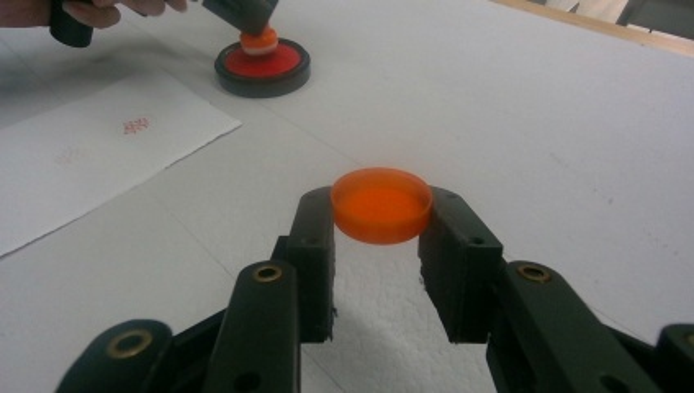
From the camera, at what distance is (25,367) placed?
127mm

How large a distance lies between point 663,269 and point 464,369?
10.9cm

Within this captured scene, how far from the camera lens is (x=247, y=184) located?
0.191 m

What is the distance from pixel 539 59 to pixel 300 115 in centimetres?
20.9

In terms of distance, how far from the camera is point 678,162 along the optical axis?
0.684 feet

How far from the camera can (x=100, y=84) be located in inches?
10.03

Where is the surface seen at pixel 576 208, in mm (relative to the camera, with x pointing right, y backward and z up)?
(119, -183, -7)

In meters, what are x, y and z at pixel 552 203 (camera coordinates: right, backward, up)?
(0.107, -0.185, -0.004)

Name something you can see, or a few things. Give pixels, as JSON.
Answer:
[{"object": "flat orange lid", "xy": [380, 203]}]

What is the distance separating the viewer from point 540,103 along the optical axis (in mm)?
249

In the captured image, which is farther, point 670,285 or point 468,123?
point 468,123

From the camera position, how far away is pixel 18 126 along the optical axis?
0.220 metres

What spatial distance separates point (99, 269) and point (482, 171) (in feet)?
0.641

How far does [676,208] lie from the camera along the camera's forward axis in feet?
0.603

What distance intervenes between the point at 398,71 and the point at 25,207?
246 millimetres

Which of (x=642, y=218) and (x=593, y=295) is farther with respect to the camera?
(x=642, y=218)

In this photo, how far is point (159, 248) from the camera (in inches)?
6.37

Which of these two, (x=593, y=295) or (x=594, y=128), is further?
(x=594, y=128)
